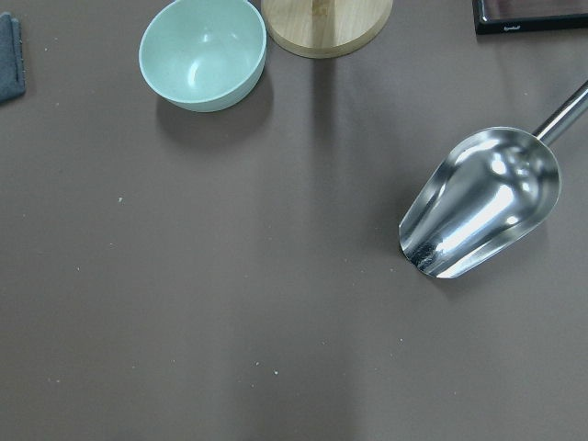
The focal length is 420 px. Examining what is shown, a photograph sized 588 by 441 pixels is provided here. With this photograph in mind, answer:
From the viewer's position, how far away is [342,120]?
1.470 ft

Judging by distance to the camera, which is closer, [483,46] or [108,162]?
[483,46]

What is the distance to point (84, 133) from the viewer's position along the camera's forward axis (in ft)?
1.611

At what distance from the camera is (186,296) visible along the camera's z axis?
42.3 centimetres

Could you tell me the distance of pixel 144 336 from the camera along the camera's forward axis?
1.373 ft

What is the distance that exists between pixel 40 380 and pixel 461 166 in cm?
45.6

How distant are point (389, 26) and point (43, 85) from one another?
0.417m

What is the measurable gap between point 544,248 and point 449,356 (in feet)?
0.430

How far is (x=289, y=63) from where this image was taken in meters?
0.476

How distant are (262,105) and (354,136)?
10.8 cm

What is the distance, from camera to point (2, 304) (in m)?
0.450

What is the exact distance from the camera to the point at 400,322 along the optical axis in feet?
1.270

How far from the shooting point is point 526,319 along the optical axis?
37.2 cm

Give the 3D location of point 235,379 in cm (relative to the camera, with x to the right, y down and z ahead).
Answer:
(-5.5, 15.0, 39.5)

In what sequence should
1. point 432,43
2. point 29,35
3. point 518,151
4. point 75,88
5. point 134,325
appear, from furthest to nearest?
point 29,35
point 75,88
point 432,43
point 134,325
point 518,151

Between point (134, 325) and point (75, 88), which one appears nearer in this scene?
point (134, 325)

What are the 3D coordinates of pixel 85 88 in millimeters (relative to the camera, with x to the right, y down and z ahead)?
(-250, -156, 508)

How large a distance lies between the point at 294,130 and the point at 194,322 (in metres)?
0.223

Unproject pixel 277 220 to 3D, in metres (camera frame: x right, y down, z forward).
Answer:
(-0.018, 0.002, 0.430)

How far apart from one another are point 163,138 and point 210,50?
0.371 feet

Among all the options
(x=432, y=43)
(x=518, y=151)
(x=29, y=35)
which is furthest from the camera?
(x=29, y=35)

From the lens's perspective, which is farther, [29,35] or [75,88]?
[29,35]

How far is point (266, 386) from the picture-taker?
1.279 ft
